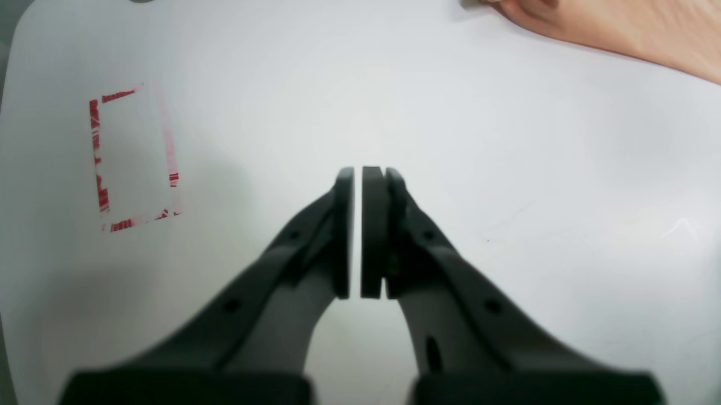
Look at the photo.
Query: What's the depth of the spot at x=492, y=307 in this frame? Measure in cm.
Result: Approximately 6.4cm
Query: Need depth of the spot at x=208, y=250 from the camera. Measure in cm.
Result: Approximately 29.0cm
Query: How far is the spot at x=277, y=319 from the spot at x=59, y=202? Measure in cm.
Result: Approximately 38.8cm
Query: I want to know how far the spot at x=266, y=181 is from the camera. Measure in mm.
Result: Approximately 299mm
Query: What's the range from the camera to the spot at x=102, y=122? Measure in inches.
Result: Approximately 13.0in
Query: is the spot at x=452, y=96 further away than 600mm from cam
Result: No
